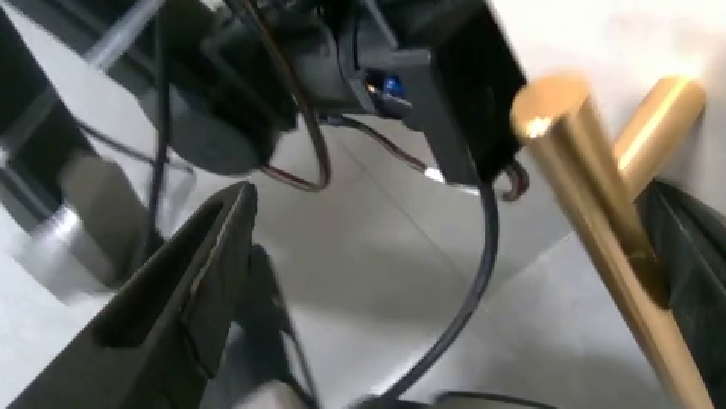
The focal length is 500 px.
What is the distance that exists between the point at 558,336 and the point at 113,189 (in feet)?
2.158

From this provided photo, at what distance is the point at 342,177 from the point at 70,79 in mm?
313

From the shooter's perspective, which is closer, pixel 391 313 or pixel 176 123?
pixel 176 123

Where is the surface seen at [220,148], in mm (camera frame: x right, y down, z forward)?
(-84, -34, 309)

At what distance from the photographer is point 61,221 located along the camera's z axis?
389 mm

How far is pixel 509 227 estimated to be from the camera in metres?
0.799

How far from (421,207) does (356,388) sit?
17.18 inches

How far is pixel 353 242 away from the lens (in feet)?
2.427

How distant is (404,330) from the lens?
893 mm

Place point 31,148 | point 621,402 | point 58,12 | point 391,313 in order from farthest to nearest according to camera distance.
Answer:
point 391,313 > point 621,402 > point 31,148 > point 58,12

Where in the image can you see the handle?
(609, 228)

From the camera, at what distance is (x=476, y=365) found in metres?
0.834

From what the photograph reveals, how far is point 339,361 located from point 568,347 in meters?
0.400

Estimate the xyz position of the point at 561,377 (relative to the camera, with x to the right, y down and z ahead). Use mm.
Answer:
(302, 264, 728)

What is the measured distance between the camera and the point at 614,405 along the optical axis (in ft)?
2.165

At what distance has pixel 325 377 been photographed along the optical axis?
36.20 inches

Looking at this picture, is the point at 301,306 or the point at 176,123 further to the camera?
the point at 301,306

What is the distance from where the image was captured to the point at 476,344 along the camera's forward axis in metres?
0.857
